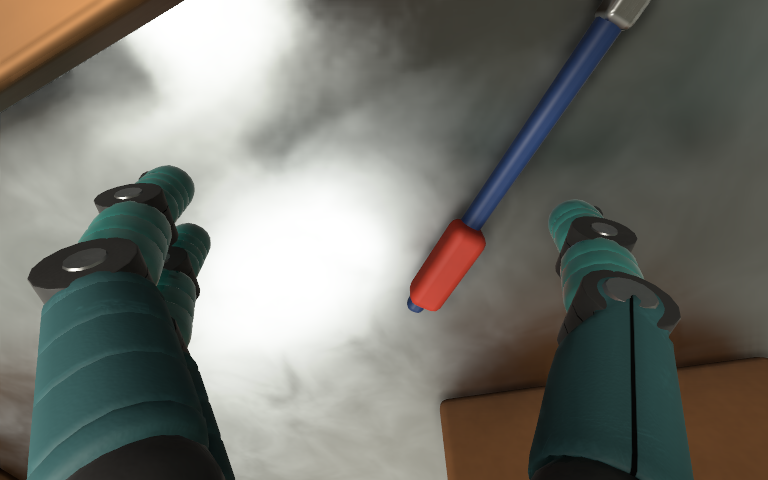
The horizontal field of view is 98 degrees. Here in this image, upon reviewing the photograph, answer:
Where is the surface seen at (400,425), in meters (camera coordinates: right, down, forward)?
(0.012, 0.138, 0.250)

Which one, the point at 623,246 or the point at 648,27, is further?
the point at 648,27

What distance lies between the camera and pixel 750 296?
0.604 feet

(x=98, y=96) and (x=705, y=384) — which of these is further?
(x=705, y=384)

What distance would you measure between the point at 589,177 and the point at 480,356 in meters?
0.123

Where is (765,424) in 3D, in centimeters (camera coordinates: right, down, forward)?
(19.4, 9.4, 17.1)

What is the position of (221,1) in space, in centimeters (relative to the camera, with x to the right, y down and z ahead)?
(-6.3, -9.2, 13.0)

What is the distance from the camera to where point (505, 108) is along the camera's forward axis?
0.144m

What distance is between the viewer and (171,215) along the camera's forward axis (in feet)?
0.334

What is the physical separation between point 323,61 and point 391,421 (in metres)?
0.237

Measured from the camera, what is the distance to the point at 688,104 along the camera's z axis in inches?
5.52

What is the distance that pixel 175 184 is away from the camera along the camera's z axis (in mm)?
108

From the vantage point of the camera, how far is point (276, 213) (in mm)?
172

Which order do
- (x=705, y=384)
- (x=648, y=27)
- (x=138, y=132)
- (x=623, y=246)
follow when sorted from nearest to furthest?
(x=623, y=246)
(x=648, y=27)
(x=138, y=132)
(x=705, y=384)

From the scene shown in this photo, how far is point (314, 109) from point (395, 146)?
39 mm

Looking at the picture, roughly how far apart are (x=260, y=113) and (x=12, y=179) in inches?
5.33

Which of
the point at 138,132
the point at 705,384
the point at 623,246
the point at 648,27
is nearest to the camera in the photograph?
the point at 623,246

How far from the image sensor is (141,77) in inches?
5.66

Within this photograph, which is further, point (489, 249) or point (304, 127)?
point (489, 249)

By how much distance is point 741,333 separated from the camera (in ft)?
0.645

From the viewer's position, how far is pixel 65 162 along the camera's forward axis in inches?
6.43

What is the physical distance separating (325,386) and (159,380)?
0.667 feet

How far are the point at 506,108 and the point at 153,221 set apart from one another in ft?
0.445
